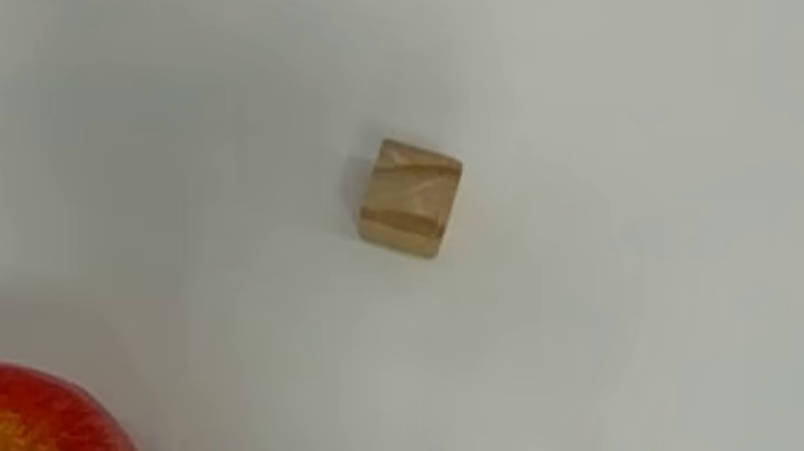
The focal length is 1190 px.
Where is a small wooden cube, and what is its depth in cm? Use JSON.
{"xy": [415, 178], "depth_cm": 34.2}
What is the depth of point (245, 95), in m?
0.389
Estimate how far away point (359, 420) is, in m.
0.347
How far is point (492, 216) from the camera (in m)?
0.372
